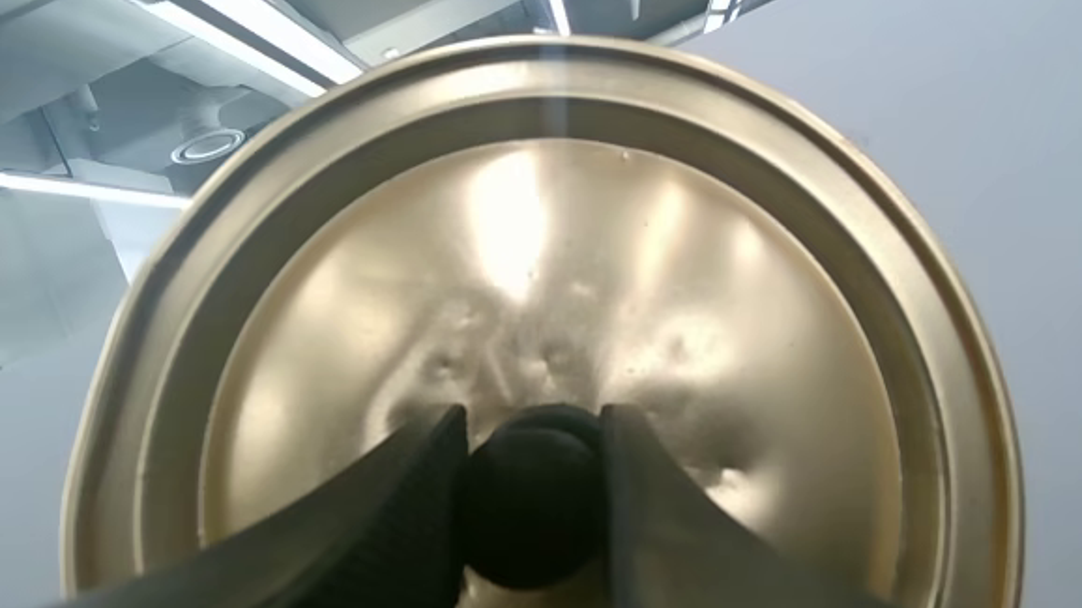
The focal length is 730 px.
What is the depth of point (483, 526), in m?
0.119
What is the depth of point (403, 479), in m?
0.096
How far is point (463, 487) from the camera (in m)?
0.121
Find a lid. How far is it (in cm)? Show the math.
Location: (500, 227)
Endpoints: (134, 289), (1003, 395)
Size in the image = sqrt((1003 - 134)^2 + (395 - 289)^2) = 875 px
True size: about 17.6 cm
Distance from the camera = focal length * true size / size in the image = 730 * 17.6 / 875 = 14.7 cm
